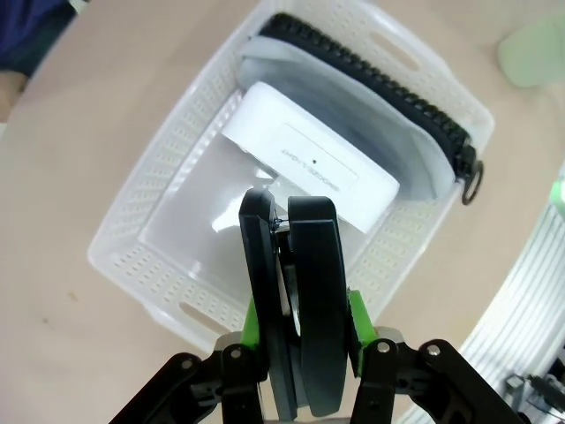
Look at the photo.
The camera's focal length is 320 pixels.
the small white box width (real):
47 mm
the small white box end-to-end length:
130 mm
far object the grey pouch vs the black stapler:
the grey pouch
